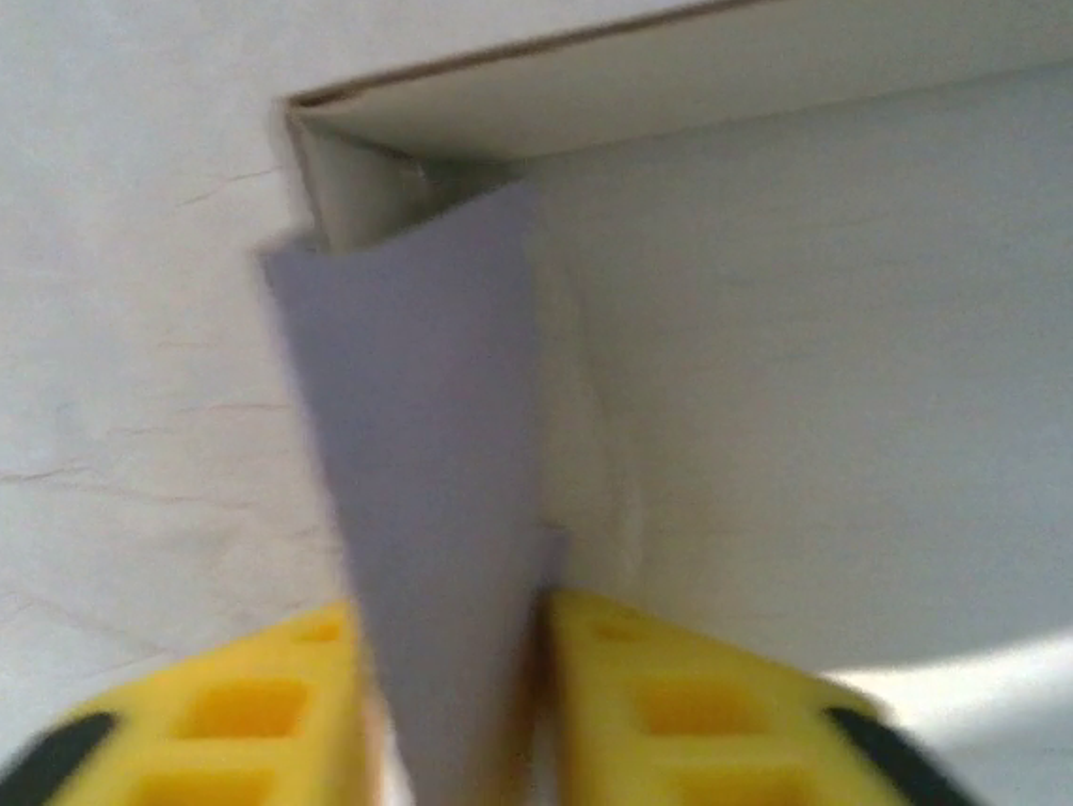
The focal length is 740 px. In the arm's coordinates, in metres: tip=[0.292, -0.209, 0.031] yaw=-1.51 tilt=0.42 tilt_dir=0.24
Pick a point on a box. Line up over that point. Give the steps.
Box: at (802, 189)
Spot straight below the gripper: (466, 636)
Offset right in the image ≈ 0.046 m
Offset up in the image ≈ 0.057 m
Image right, in the arm's axes = (cos(yaw), sin(yaw)) = (cos(-1.51), sin(-1.51)) = (0.061, -0.998)
Image up, in the arm's axes = (-sin(yaw), cos(yaw)) = (0.998, 0.061)
Move = offset right × image right + offset up × image up = 0.046 × (0.061, -0.998) + 0.057 × (0.998, 0.061) = (0.060, -0.042) m
Goal = tip + move = (0.292, -0.209) + (0.060, -0.042) = (0.352, -0.251) m
Length of the move = √(0.060² + (-0.042)²) = 0.073 m
Lined up before moving (within 0.02 m)? 0.073 ≥ 0.02, so no
